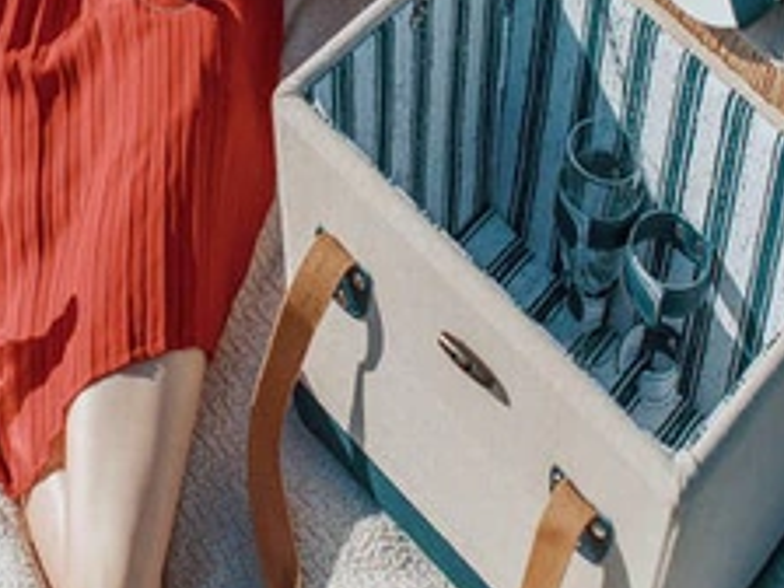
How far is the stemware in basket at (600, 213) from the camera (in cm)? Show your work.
Opposite edges: (610, 124), (584, 332)
Actual size ≈ 20.6 cm
Size in the image = sqrt((610 - 584)^2 + (332 - 124)^2) = 210 px
Focal length ≈ 2400 px
Depth = focal length * actual size / size in the image = 2400 * 20.6 / 210 = 235.4 cm
